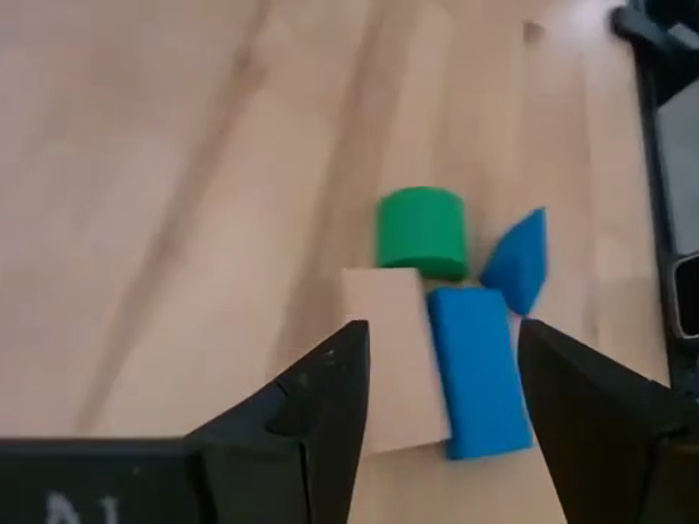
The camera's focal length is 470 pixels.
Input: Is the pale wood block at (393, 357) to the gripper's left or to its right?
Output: left
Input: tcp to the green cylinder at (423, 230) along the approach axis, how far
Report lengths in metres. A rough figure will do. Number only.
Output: 0.07
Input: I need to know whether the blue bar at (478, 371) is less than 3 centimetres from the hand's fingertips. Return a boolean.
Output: False
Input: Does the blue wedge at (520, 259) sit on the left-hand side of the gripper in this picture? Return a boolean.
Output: False
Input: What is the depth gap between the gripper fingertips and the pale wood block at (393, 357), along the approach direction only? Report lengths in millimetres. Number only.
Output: 42
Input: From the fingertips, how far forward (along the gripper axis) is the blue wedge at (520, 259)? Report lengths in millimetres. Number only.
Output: 84
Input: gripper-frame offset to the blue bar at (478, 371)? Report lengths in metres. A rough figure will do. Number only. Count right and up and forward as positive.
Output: 0.02, -0.04, 0.05
